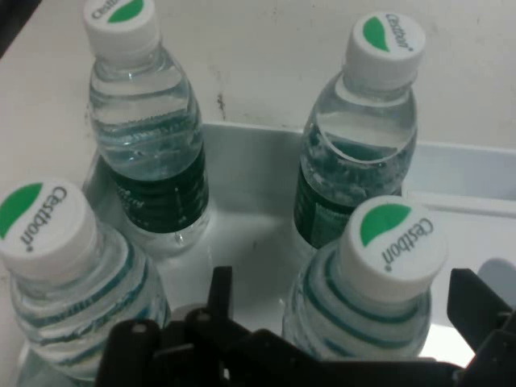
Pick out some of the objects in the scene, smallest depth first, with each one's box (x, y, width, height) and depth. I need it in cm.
1. clear plastic water bottle: [283, 196, 164, 164]; 16.4 cm
2. clear plastic water bottle: [0, 179, 170, 202]; 16.6 cm
3. clear plastic water bottle: [293, 12, 132, 240]; 23.6 cm
4. clear plastic water bottle: [84, 0, 125, 256]; 24.6 cm
5. white plastic tray: [84, 123, 432, 243]; 36.1 cm

